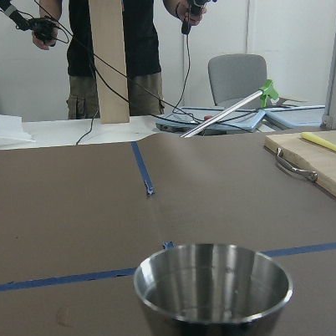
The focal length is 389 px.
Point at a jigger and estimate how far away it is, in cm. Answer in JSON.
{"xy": [213, 311], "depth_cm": 19.3}
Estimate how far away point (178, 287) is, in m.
0.191
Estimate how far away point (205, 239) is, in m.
0.377
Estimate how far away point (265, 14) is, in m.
2.480
